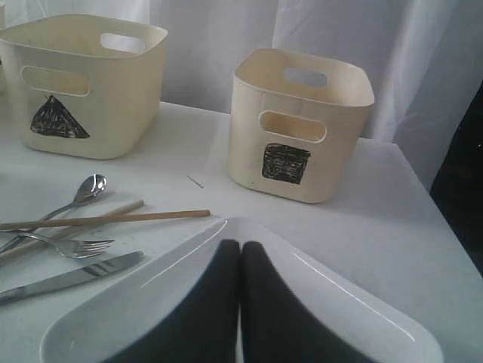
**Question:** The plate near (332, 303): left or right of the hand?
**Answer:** right

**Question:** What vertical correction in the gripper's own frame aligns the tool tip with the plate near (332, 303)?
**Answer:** 164 millimetres down

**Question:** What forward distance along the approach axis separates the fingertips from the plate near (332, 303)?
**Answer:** 173 millimetres

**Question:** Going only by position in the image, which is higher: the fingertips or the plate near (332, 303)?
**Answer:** the fingertips

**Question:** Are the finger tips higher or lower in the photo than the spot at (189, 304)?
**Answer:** higher

